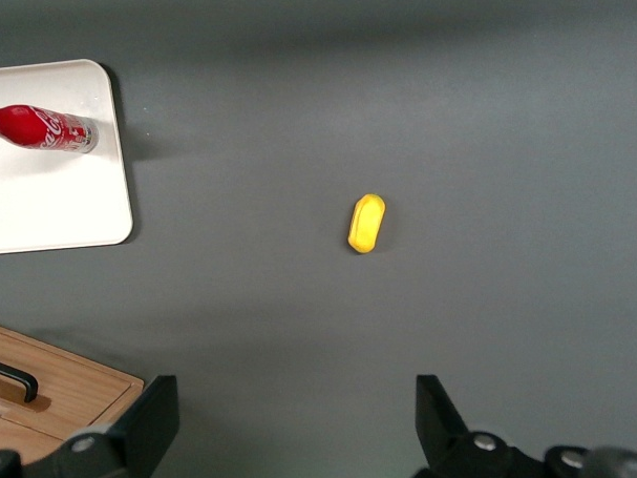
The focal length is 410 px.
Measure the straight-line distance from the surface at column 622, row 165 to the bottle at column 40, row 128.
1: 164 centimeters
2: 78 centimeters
2: 78 centimeters
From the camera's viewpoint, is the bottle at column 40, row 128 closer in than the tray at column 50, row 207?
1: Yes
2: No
1: Yes
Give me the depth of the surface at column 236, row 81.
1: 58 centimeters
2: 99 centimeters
1: 58 centimeters
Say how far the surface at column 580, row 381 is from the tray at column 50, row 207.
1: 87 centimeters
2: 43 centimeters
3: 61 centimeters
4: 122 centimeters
1: 87 centimeters
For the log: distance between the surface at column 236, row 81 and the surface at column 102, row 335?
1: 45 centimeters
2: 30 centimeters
1: 45 centimeters
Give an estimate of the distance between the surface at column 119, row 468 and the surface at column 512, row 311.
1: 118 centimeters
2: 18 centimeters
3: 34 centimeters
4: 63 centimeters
4: 63 centimeters
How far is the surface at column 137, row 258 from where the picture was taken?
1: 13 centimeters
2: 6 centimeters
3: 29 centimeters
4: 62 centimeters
4: 62 centimeters
